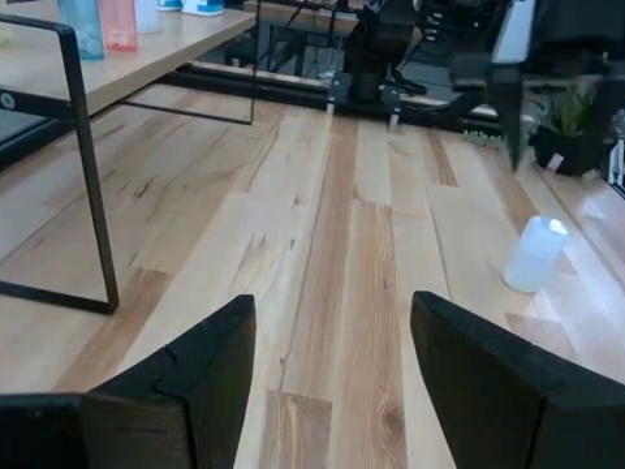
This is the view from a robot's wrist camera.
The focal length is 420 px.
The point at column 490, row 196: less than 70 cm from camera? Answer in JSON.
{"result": true}

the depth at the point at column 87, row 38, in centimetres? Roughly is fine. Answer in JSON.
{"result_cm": 26}

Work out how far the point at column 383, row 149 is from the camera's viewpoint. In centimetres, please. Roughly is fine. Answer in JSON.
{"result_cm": 61}

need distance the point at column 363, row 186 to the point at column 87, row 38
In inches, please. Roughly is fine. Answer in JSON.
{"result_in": 13}

